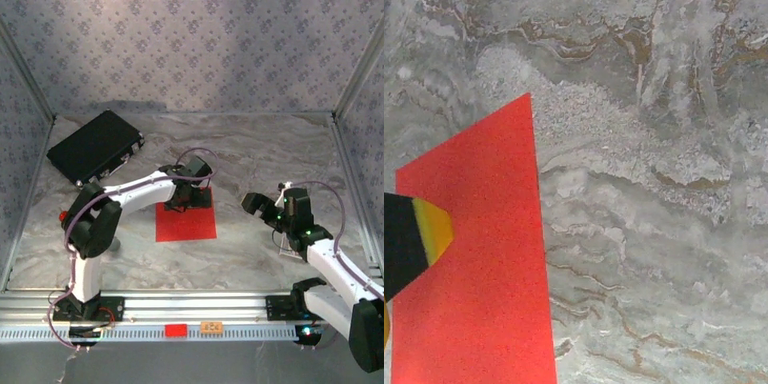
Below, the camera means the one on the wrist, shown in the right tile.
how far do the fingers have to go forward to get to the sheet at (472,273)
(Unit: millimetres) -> about 153 millimetres
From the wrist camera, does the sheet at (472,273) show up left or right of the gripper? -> left
